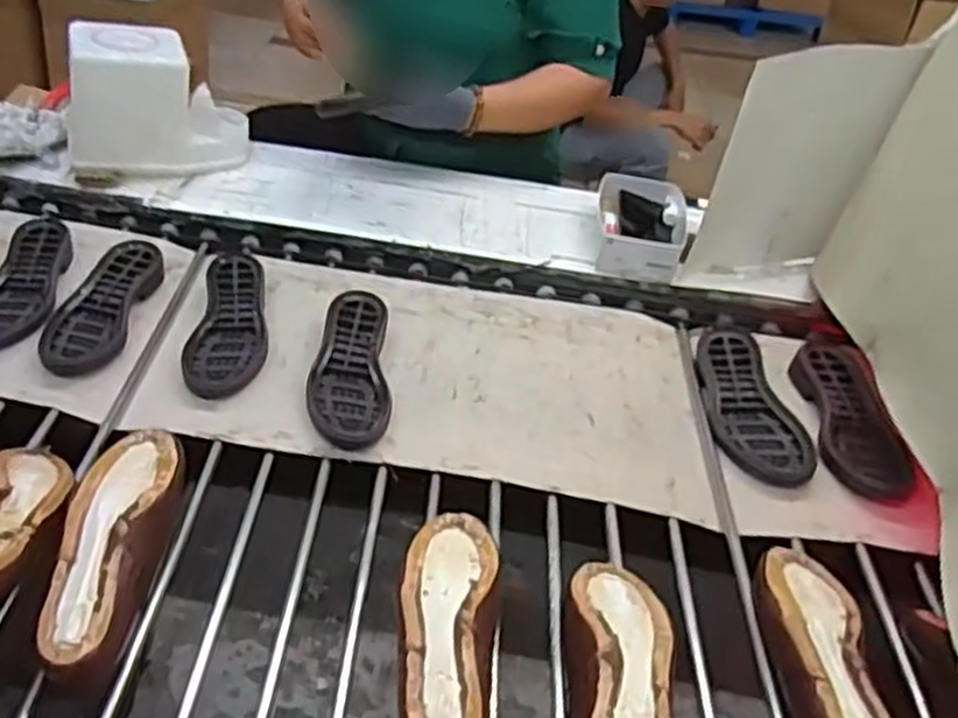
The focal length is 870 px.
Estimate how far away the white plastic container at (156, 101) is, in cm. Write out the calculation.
Opposite edges: (65, 118), (247, 119)
Physical size ≈ 26.4 cm
Apparent size = √((247 - 65)² + (119 - 118)²) = 182 px
Depth = focal length · physical size / apparent size = 870 · 26.4 / 182 = 126.2 cm
